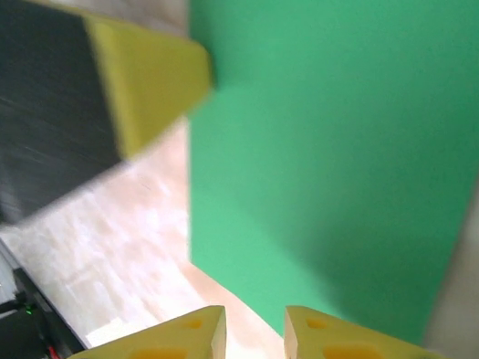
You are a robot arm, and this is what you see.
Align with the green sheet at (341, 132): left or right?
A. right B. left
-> A
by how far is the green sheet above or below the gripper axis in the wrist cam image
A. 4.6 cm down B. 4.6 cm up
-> B
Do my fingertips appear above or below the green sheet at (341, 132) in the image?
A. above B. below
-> B
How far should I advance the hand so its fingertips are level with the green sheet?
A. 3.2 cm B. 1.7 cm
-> B
